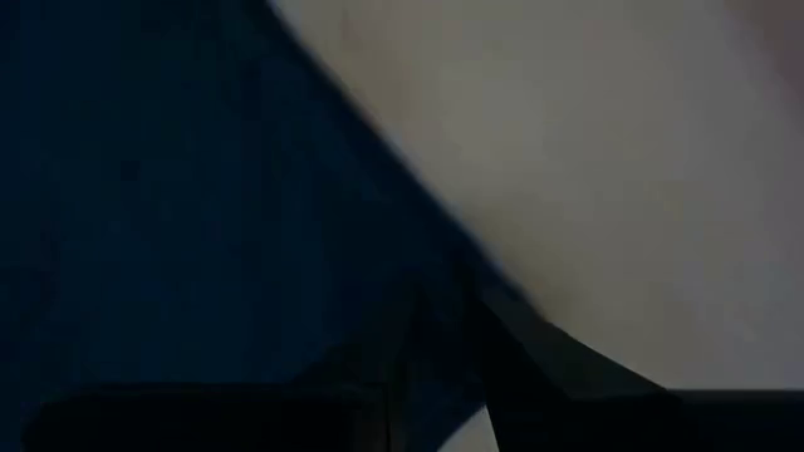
If I want the fingers aimed exactly at the navy garment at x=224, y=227, how do I shift them without going forward? Answer in centimetres. Roughly is fine.
Answer:
left 7 centimetres; up 1 centimetre
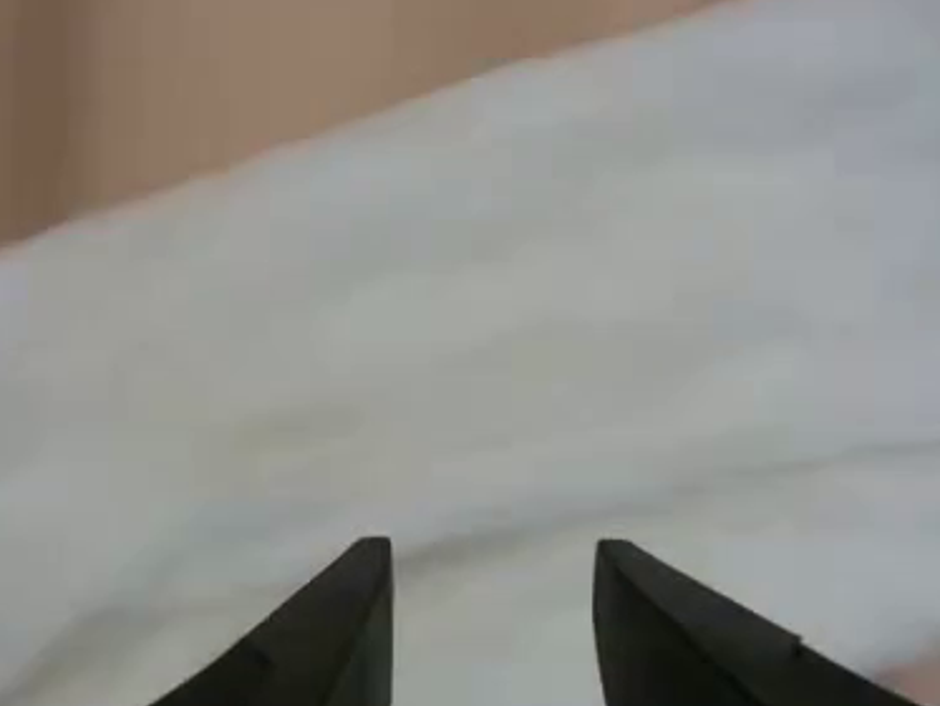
If I want the fingers aimed exactly at the white garment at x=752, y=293, how do I shift them without going forward? Answer in centimetres. Roughly is fine.
Answer:
right 8 centimetres; up 1 centimetre
